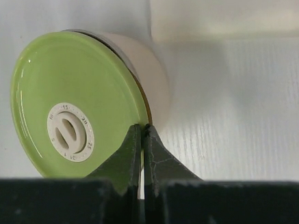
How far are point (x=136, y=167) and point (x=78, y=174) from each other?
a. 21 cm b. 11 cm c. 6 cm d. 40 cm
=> b. 11 cm
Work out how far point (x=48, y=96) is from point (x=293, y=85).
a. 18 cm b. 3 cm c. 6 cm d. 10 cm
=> a. 18 cm
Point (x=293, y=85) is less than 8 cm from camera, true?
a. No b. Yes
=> a. No
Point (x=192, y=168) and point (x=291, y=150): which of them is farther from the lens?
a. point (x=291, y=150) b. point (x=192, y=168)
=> b. point (x=192, y=168)
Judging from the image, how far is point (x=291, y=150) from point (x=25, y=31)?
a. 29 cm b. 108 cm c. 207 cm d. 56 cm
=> a. 29 cm
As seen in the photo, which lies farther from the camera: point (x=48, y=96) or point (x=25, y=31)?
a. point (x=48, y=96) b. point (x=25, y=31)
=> b. point (x=25, y=31)
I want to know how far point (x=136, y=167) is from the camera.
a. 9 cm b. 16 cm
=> a. 9 cm
